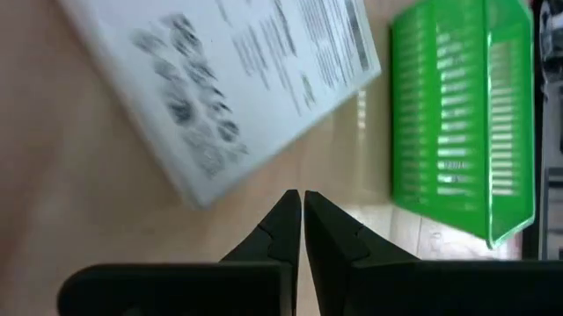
**Question:** What's the range from the camera to the point at (82, 25)? Answer in cm. Format: JSON
**Answer:** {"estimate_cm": 7.9}

**Question:** Checking: how far is the point at (462, 71) from the point at (96, 125)? Answer in cm. Format: JSON
**Answer:** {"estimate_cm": 16.9}

**Question:** What's the distance to the point at (96, 125) from the camera position? Answer in cm. Format: JSON
**Answer:** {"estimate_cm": 8.1}

